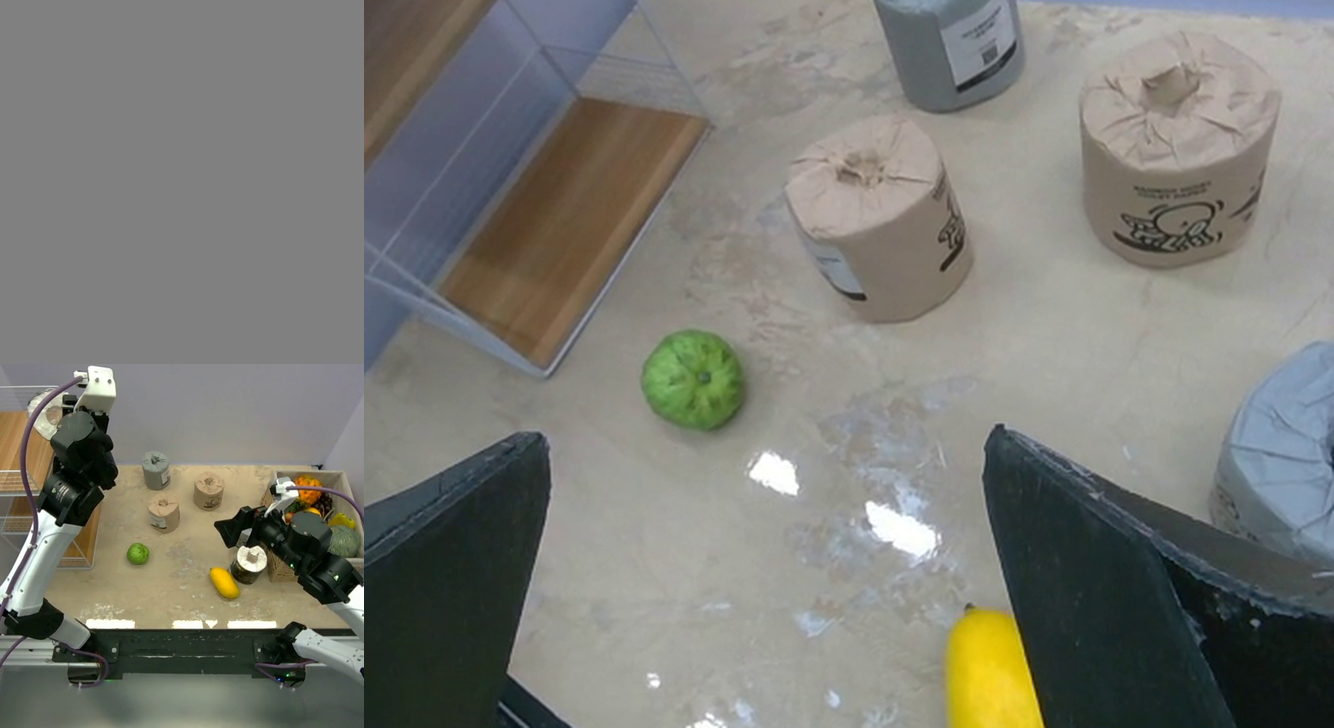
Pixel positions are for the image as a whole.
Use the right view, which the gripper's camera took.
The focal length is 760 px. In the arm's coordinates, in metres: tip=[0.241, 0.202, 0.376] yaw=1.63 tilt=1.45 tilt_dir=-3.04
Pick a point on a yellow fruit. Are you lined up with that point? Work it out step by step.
Yellow fruit: at (1000, 709)
Spot straight below the gripper: (985, 682)
Offset right in the image ~ 0.005 m
Offset up in the image ~ -0.013 m
Image right, in the arm's axes = (cos(yaw), sin(yaw)) = (cos(1.63), sin(1.63)) = (-0.059, 0.998)
Image up, in the arm's axes = (-sin(yaw), cos(yaw)) = (-0.998, -0.059)
Move = offset right * image right + offset up * image up = 0.005 * (-0.059, 0.998) + (-0.013) * (-0.998, -0.059) = (0.013, 0.006) m
Goal = tip + move = (0.241, 0.202) + (0.013, 0.006) = (0.254, 0.208) m
Length of the move = sqrt(0.013**2 + 0.006**2) = 0.014 m
Lined up (within 0.02 m)? 0.014 < 0.02, so yes
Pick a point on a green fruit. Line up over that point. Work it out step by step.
Green fruit: at (693, 376)
Spot straight below the gripper: (985, 682)
Offset right in the image ~ -0.170 m
Offset up in the image ~ 0.210 m
Image right, in the arm's axes = (cos(yaw), sin(yaw)) = (cos(1.63), sin(1.63)) = (-0.059, 0.998)
Image up, in the arm's axes = (-sin(yaw), cos(yaw)) = (-0.998, -0.059)
Move = offset right * image right + offset up * image up = -0.170 * (-0.059, 0.998) + 0.210 * (-0.998, -0.059) = (-0.200, -0.182) m
Goal = tip + move = (0.241, 0.202) + (-0.200, -0.182) = (0.041, 0.020) m
Length of the move = sqrt((-0.200)**2 + (-0.182)**2) = 0.270 m
Lined up to begin with (within 0.02 m)? 0.270 >= 0.02, so no
